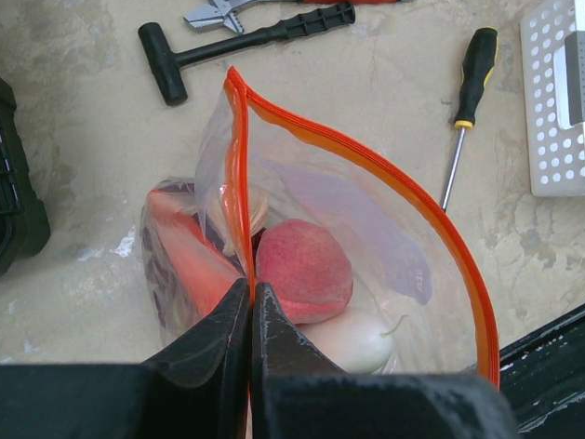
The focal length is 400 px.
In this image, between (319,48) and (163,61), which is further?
(319,48)

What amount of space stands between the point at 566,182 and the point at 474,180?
0.258ft

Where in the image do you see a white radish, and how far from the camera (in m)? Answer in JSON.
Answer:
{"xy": [354, 339], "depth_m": 0.277}

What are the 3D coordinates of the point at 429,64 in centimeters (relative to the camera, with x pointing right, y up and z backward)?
(14.1, 16.0, -42.1)

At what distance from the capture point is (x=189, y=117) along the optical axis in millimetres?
373

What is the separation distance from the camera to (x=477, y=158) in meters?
0.43

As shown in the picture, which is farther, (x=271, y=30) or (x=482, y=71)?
(x=482, y=71)

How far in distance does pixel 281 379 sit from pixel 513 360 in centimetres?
46.7

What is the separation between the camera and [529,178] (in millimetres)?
437

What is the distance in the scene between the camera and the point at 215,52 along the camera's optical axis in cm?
36.8

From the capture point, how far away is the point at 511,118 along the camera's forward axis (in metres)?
0.44

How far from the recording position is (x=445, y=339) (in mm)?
403

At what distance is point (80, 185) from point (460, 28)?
414mm

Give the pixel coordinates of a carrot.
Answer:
(187, 252)

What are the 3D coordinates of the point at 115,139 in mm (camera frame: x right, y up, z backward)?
(-162, 73, -359)

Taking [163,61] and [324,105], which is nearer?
[163,61]

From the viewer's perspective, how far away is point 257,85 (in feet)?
1.27

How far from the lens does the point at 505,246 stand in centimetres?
42.7

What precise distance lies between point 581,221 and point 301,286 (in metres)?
0.36
